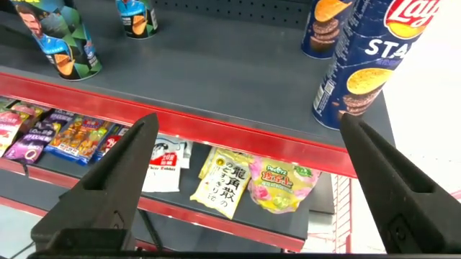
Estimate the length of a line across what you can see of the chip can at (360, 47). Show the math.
True size ≈ 6.3 cm
Edge pixels: (340, 34), (393, 70)
Size in the image = sqrt((393 - 340)^2 + (70 - 34)^2) = 64 px
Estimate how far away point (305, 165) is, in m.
0.324
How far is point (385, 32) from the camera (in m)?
0.210
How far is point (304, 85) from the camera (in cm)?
38.0
